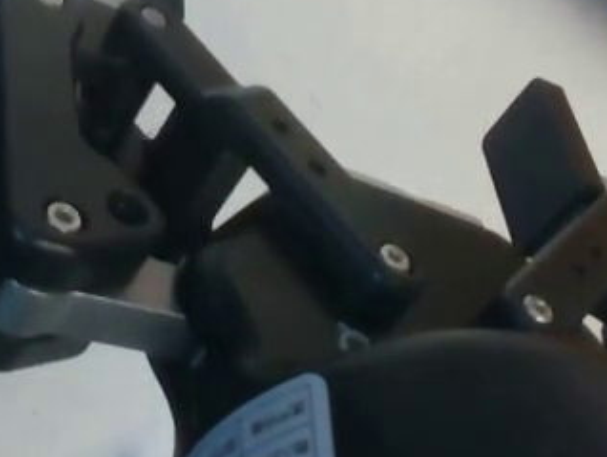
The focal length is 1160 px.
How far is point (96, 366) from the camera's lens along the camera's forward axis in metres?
0.640

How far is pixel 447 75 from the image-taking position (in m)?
0.530

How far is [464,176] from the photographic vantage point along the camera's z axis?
0.571m

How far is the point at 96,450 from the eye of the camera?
2.251ft

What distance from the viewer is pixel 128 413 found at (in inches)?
26.36

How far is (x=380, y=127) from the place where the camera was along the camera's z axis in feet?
1.790

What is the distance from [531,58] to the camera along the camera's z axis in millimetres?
528

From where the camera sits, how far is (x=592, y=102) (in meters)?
0.548

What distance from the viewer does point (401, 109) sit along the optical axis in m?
0.540
